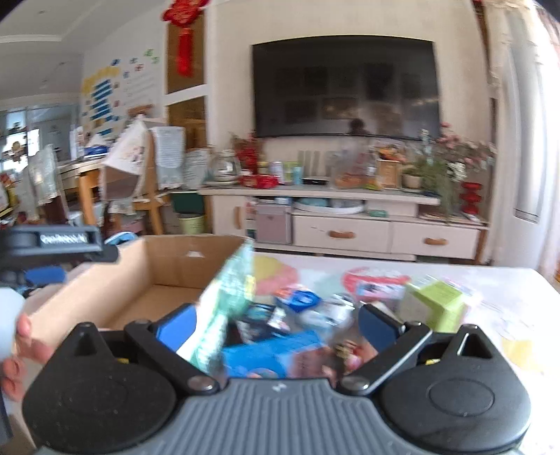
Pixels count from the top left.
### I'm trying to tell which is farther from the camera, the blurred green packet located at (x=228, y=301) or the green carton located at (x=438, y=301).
blurred green packet

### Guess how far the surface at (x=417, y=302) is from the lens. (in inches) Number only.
10.8

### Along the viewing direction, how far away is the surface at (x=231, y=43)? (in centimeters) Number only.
148.8

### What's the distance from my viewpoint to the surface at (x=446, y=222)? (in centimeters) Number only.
125.2

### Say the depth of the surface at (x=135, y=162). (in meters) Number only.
1.457

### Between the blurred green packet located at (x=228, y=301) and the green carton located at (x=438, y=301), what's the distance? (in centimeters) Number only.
25.3

